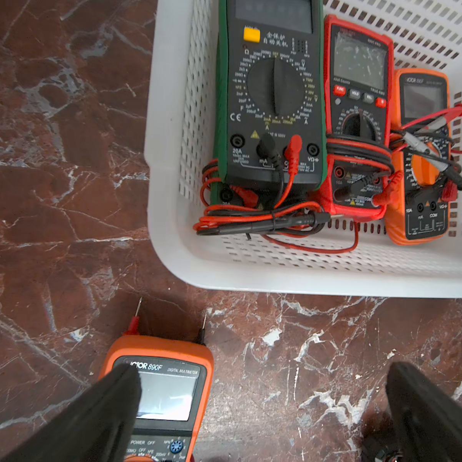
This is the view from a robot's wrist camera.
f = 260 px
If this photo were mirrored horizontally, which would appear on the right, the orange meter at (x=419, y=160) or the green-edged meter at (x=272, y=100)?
the green-edged meter
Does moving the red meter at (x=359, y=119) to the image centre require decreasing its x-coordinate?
yes
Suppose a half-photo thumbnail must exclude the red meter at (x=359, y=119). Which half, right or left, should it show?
left
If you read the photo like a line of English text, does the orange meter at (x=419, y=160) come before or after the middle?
after
